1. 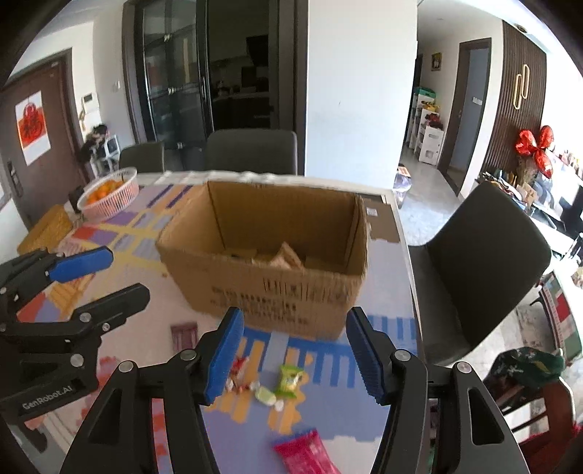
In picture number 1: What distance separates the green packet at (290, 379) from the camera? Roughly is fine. About 25 centimeters
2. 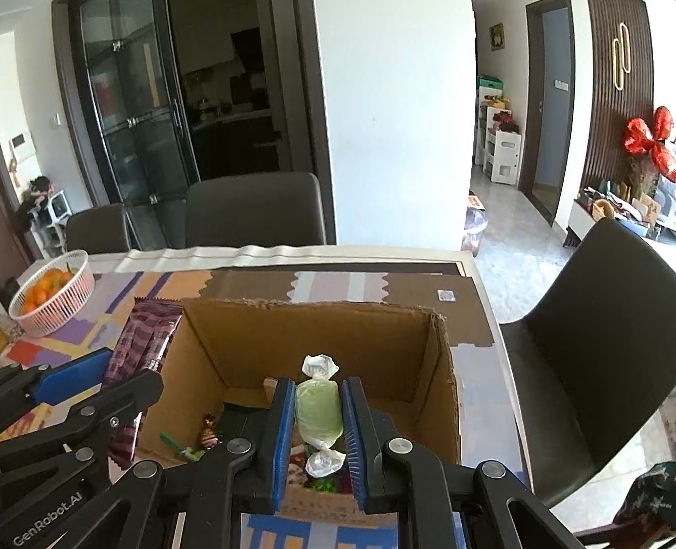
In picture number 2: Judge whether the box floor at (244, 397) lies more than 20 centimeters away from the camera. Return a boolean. True
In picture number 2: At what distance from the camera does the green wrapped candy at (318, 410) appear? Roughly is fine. About 11 centimeters
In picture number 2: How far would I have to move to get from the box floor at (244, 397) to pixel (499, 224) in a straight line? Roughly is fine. About 249 centimeters
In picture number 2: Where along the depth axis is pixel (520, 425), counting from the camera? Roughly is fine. About 29 centimeters
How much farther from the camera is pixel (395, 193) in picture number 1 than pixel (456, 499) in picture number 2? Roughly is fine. 170 centimeters
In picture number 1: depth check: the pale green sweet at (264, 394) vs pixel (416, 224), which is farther Pixel (416, 224)
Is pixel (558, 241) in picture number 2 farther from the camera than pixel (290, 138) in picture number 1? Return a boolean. True
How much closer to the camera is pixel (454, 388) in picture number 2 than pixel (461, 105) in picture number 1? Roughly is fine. 183 centimeters
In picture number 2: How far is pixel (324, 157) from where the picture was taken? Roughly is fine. About 126 centimeters
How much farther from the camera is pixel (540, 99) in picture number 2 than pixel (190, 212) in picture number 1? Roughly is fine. 205 centimeters
